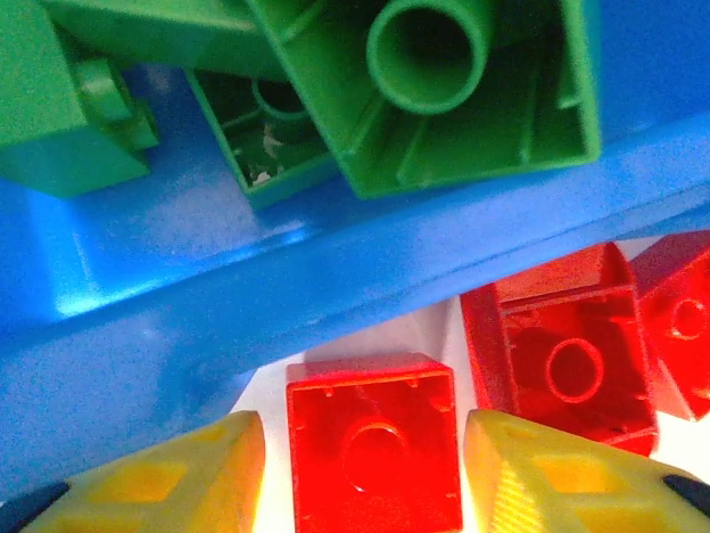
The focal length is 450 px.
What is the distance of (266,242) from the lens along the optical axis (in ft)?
0.306

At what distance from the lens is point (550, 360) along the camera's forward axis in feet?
0.294

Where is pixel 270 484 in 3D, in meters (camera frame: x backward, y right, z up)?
(-0.102, -0.019, -0.050)

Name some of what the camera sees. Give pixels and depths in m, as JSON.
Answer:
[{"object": "blue tray", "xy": [277, 326], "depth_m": 0.049}]

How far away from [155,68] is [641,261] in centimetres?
12.1

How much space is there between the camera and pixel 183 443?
0.076 metres

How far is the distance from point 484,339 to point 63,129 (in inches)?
3.35

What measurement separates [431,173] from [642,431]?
0.076 metres

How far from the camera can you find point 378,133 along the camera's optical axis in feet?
0.204

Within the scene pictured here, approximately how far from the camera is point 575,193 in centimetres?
5.5

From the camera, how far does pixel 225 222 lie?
0.093 meters

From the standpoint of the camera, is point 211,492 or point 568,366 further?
point 568,366

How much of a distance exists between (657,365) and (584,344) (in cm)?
2.2

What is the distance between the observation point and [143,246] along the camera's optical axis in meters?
0.091

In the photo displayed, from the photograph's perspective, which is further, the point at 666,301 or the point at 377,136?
the point at 666,301

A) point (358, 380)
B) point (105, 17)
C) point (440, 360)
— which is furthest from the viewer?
point (440, 360)

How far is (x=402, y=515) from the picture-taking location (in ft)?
0.274

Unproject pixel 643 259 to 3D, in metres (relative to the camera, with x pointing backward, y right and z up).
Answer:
(-0.112, 0.073, 0.002)
